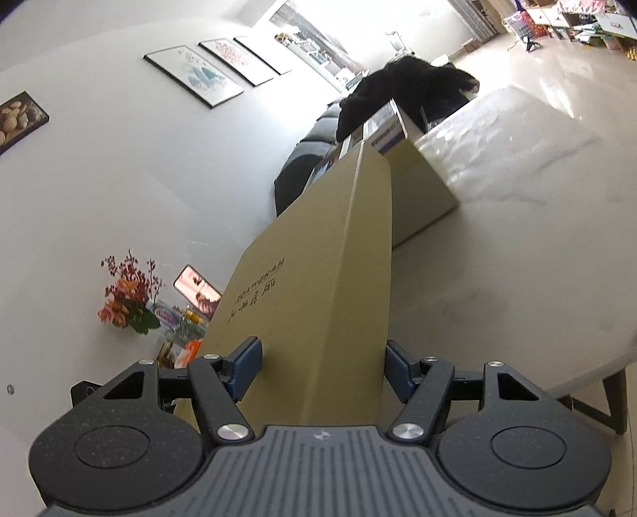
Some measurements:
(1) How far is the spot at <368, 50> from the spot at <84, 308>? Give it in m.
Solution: 4.87
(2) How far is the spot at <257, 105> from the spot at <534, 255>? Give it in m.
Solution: 2.23
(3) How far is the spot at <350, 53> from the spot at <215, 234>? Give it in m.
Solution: 4.25
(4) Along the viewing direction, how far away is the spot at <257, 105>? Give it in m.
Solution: 1.94
